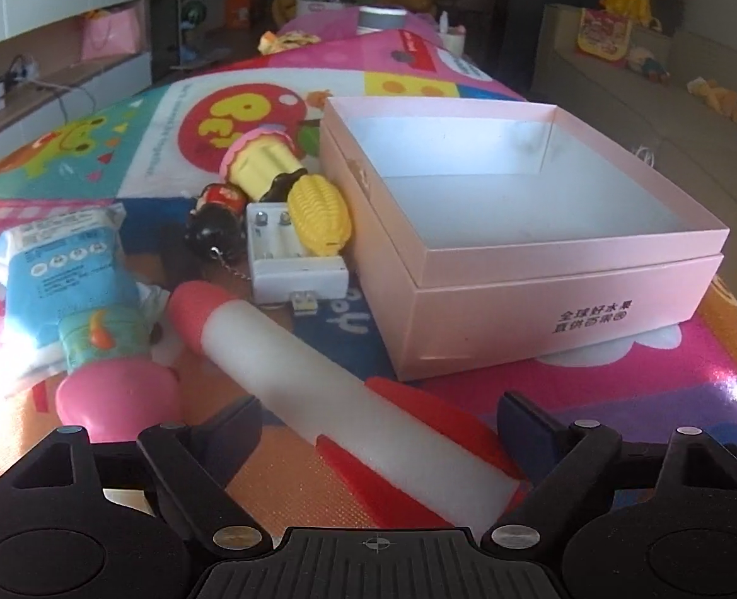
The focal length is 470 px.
- Which is further off, the white battery charger at (289, 255) or the spot at (695, 127)?
- the spot at (695, 127)
- Depth reading at the pale blue tissue packet at (58, 261), in millimetres?
- about 184 millimeters
- whether the spot at (278, 116) is farther from the viewer than the yellow toy corn cob at (321, 217)
- yes
- How far are the pale blue tissue packet at (58, 261) and the yellow toy corn cob at (321, 217) from each other, in millimetres?
- about 132 millimeters
- What depth would a depth sensor at the camera report for the spot at (161, 122), in millimetres?
- about 374 millimeters
- Kindly provide the distance between the white battery charger at (289, 255) and the spot at (665, 167). (in millimetres)
- about 1115 millimeters
